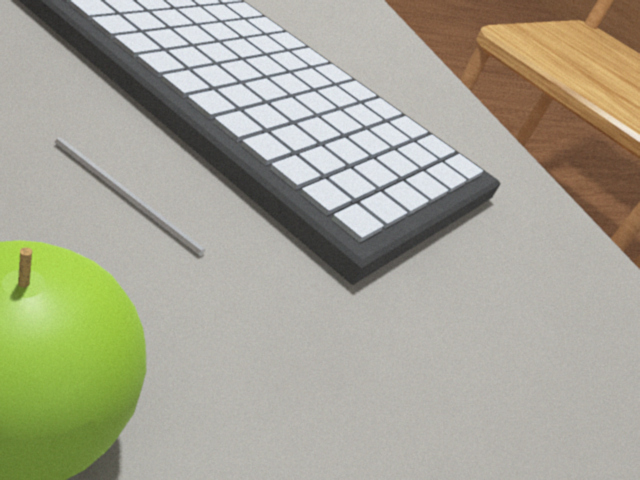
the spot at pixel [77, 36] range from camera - 342 millimetres
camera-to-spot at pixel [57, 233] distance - 249 millimetres
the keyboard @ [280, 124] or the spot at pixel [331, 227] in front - the spot at pixel [331, 227]
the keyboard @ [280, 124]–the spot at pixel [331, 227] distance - 71 millimetres
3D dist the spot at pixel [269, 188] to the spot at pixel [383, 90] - 173 millimetres
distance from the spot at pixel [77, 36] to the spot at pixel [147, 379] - 207 millimetres
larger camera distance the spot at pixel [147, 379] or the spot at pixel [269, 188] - the spot at pixel [269, 188]
